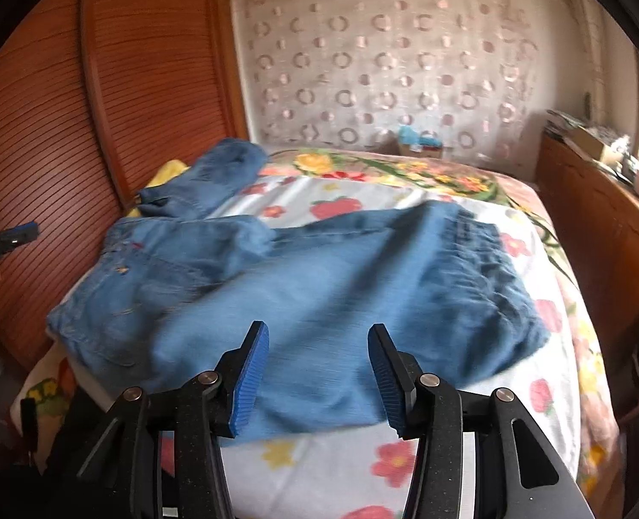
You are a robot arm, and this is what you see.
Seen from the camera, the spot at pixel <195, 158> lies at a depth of 42.0 inches.
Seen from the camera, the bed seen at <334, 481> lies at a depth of 5.1 inches.
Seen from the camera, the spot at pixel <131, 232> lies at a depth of 12.0 inches.
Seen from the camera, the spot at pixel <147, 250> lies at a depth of 11.3 inches.
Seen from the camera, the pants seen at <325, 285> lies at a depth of 8.5 inches.
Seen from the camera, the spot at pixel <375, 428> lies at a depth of 6.2 inches.
